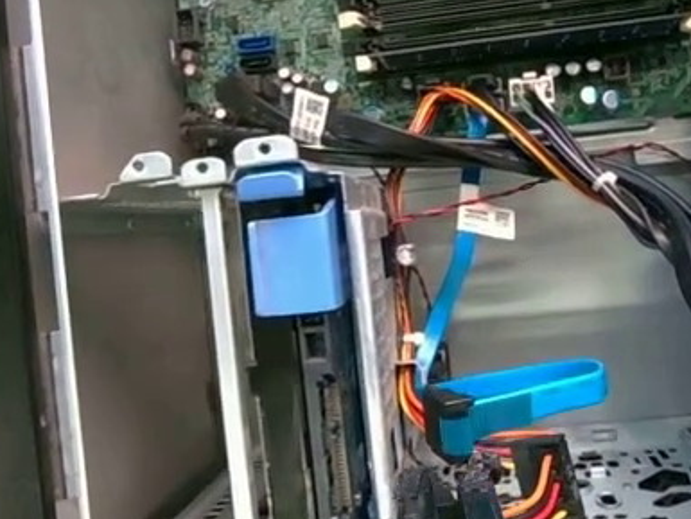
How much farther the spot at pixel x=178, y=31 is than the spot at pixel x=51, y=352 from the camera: 13.8 cm.
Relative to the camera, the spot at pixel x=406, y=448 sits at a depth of 25.3 cm.
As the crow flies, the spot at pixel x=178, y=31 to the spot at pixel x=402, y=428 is 21.0 cm.
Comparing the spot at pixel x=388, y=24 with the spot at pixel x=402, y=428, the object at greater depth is the spot at pixel x=388, y=24.
